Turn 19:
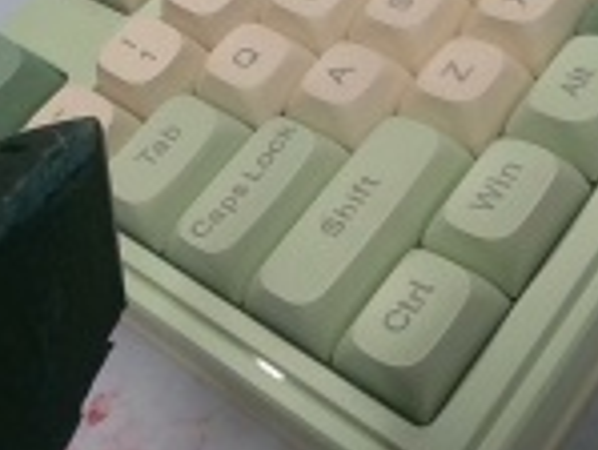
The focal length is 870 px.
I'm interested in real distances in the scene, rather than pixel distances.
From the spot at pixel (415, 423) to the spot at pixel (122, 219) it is 6.3 centimeters.
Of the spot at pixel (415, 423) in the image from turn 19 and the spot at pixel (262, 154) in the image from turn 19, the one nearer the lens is the spot at pixel (415, 423) in the image from turn 19.
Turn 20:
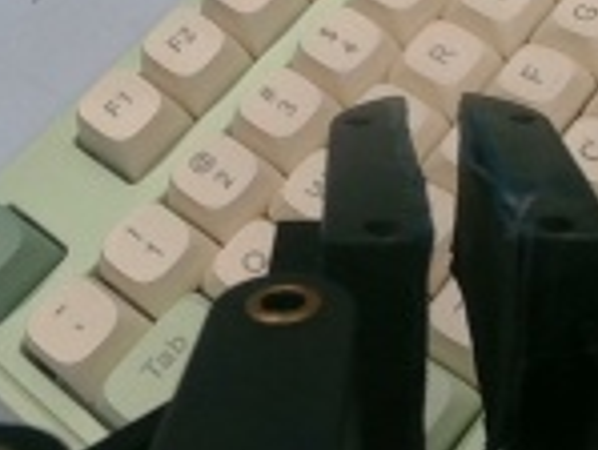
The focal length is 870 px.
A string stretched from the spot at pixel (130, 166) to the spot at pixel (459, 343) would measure 7.8 centimeters.
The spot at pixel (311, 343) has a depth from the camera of 7.3 centimeters.
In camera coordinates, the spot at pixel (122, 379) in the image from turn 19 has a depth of 17.1 centimeters.
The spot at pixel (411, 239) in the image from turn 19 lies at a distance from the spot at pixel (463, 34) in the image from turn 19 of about 4.0 centimeters.
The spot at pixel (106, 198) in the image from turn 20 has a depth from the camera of 18.0 centimeters.
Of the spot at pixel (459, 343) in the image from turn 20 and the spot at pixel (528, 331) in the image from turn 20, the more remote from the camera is the spot at pixel (459, 343) in the image from turn 20.
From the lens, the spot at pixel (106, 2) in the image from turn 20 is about 25.9 centimeters away.
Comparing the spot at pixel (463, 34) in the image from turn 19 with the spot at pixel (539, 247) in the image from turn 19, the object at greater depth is the spot at pixel (463, 34) in the image from turn 19.
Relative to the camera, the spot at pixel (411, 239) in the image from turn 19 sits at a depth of 13.7 centimeters.
